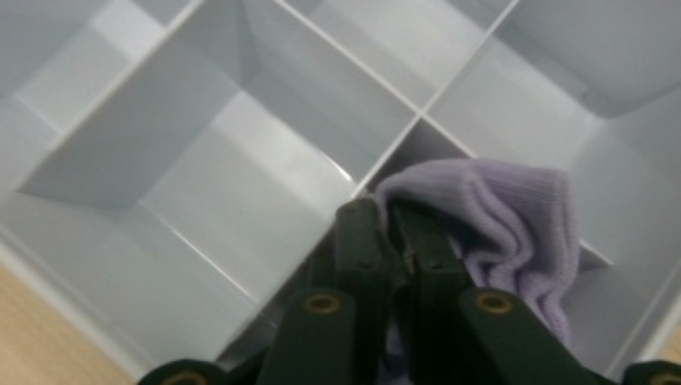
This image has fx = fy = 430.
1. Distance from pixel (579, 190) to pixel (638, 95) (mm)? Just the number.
41
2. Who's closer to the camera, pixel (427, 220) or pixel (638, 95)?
pixel (427, 220)
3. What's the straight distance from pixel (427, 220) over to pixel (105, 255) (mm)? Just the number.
82
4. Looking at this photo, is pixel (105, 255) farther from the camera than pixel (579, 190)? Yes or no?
No.
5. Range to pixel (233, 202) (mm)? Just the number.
156
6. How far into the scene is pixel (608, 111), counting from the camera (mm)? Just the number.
164
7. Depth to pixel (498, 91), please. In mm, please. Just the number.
166
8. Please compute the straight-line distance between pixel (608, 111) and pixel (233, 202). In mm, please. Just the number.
146
